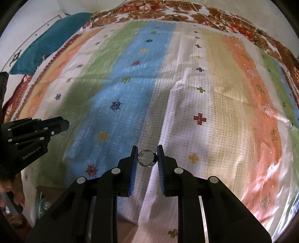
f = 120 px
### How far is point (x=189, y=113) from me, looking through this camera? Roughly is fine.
Looks like 17 cm.

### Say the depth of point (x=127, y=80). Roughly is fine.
Its depth is about 21 cm.

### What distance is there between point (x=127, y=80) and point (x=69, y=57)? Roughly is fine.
Just about 32 cm.

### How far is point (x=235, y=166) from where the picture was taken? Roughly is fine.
Point (x=235, y=166) sits about 13 cm away.

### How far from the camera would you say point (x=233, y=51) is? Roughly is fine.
About 25 cm.

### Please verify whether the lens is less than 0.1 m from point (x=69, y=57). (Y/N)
N

